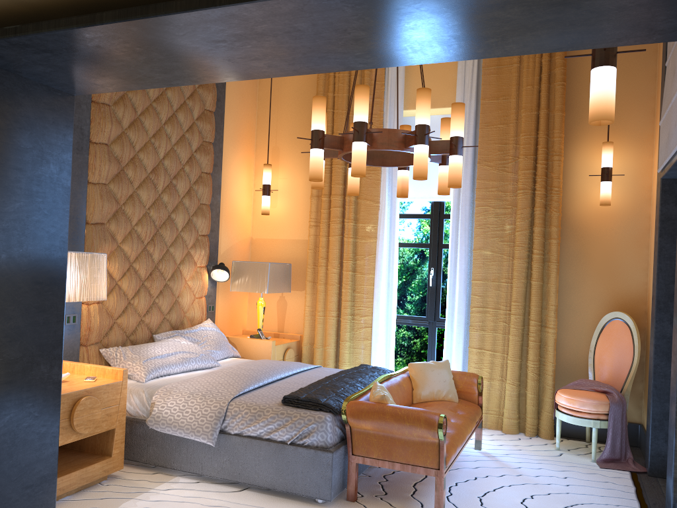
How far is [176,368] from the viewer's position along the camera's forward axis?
174 inches

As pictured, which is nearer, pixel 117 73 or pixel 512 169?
pixel 117 73

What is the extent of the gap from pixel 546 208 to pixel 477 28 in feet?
12.4

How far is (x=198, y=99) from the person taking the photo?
209 inches

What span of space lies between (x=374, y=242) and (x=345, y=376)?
5.95ft

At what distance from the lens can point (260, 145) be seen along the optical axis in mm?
6437

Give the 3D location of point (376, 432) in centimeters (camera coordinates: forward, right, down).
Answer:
(346, 22, 98)

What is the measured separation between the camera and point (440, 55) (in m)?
1.91

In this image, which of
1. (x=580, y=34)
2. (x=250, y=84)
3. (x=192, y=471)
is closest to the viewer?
(x=580, y=34)

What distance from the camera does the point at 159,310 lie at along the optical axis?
4.94 m

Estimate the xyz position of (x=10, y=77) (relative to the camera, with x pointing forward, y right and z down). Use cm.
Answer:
(229, -128, -74)

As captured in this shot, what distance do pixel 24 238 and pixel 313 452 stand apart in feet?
6.42

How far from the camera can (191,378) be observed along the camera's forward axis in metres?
4.16

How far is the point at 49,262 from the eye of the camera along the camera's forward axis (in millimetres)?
2496

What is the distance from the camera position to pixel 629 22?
1.60 metres

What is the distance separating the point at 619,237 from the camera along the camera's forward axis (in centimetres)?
508

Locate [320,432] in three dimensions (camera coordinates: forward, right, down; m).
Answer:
(3.45, -0.11, 0.98)

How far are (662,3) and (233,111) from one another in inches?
197

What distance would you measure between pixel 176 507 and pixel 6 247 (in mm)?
1801

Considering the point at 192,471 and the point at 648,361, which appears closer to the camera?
the point at 192,471

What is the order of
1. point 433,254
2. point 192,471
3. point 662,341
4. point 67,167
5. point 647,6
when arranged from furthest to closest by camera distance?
point 433,254, point 662,341, point 192,471, point 67,167, point 647,6

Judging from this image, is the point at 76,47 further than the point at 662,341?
No

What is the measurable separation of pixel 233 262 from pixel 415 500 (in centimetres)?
301
